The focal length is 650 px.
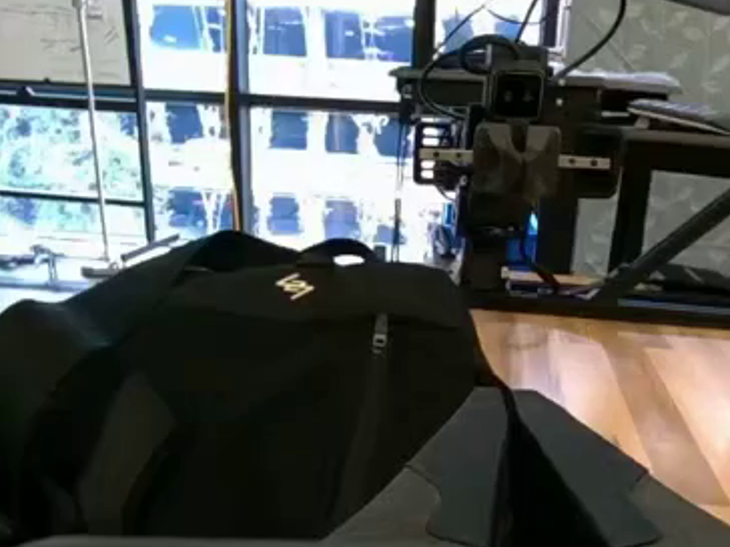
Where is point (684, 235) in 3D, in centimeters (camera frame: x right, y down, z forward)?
(37.2, -4.5, 71.7)

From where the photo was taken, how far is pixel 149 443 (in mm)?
281

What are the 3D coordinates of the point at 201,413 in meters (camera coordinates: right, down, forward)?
(-0.078, 0.068, 0.322)

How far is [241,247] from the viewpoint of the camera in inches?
21.78

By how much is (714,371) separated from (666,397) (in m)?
0.095

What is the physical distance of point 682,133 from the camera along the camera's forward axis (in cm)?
111.3

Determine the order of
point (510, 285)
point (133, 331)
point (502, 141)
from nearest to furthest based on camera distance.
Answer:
point (133, 331) → point (502, 141) → point (510, 285)

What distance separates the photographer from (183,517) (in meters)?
0.272

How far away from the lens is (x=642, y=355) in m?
0.635

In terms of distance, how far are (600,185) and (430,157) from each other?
158 millimetres

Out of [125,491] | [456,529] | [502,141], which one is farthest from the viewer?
[502,141]

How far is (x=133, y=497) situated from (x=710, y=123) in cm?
115.0

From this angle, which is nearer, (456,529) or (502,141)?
(456,529)

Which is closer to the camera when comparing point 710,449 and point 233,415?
point 233,415

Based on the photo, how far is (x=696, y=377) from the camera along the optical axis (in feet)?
1.920

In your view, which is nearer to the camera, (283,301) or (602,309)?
(283,301)

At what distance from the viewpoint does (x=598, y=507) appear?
6.2 centimetres

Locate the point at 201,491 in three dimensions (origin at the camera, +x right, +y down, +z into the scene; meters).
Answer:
(-0.069, 0.094, 0.284)

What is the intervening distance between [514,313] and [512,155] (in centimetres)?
26.3

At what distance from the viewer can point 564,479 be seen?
6.8 centimetres

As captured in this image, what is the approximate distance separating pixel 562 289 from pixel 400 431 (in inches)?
19.48

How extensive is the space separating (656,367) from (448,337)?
29.1cm

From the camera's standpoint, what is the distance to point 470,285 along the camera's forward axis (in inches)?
30.05
